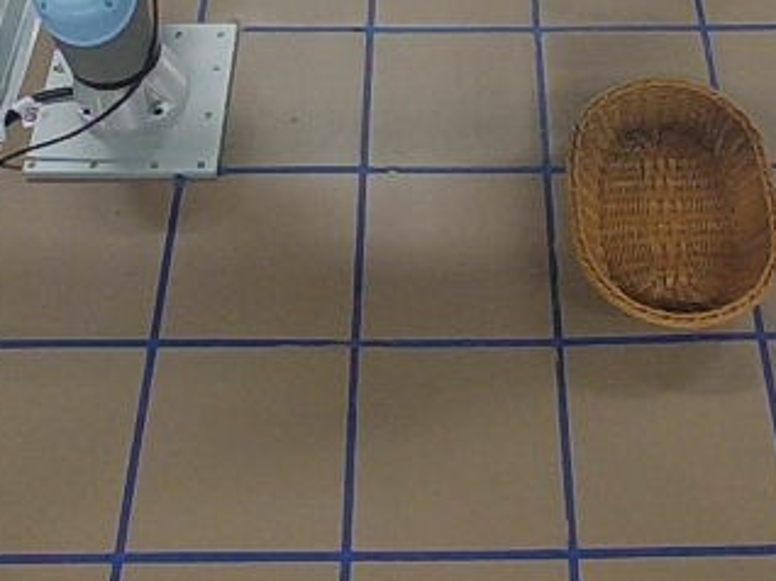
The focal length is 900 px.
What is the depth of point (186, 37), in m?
1.273
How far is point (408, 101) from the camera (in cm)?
123.2
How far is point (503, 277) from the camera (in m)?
1.102
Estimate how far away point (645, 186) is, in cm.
114.1
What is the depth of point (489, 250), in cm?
112.1
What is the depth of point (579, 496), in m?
0.974
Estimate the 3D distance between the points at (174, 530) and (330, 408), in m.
0.206
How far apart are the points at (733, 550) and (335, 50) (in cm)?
81.5
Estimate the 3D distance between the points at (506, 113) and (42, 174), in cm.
61.7
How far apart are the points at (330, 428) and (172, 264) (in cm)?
29.4
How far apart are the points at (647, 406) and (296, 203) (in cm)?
49.9
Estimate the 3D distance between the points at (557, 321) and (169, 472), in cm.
47.1
